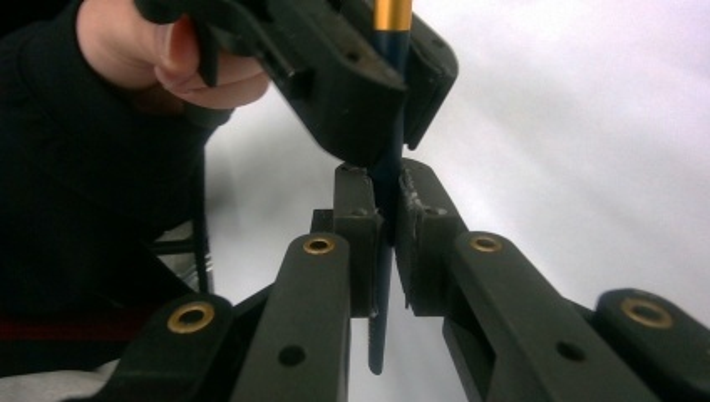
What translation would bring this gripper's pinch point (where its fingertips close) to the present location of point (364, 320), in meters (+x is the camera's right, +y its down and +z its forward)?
(-0.004, 0.055, 0.074)

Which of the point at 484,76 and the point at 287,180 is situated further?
the point at 287,180

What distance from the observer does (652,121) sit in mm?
168

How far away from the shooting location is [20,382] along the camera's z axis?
245 mm

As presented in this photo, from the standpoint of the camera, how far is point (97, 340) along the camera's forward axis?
0.979 ft

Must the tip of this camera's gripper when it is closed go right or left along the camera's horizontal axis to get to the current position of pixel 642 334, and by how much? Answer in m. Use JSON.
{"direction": "right", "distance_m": 0.033}

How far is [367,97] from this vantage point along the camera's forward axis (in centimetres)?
7.0

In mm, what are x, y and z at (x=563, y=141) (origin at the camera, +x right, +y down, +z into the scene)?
(107, -30, 185)

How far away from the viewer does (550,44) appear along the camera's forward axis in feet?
0.746

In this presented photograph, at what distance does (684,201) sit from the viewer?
5.67 inches

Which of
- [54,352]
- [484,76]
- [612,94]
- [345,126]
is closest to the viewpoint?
[345,126]

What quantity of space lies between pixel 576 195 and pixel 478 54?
0.136m

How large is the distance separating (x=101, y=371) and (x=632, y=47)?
42.0cm

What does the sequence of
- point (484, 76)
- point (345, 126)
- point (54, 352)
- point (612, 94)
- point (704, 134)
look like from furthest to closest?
1. point (54, 352)
2. point (484, 76)
3. point (612, 94)
4. point (704, 134)
5. point (345, 126)

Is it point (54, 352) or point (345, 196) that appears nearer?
point (345, 196)

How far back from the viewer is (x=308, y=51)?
0.074m

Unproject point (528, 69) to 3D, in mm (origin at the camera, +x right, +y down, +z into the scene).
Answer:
(108, -81, 225)

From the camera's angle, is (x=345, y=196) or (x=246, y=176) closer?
(x=345, y=196)

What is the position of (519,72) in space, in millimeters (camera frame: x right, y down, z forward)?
(104, -80, 227)

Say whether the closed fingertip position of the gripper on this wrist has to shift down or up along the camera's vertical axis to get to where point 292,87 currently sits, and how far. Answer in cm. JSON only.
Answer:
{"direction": "up", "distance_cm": 3.1}

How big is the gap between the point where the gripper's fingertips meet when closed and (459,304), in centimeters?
4.2

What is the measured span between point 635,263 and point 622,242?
0.010m

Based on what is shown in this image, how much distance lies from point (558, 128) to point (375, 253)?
15.9cm

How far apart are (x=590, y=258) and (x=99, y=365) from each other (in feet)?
1.157

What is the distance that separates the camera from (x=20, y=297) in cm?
26.8

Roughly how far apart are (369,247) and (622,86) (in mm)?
184

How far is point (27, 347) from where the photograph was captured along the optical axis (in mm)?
272
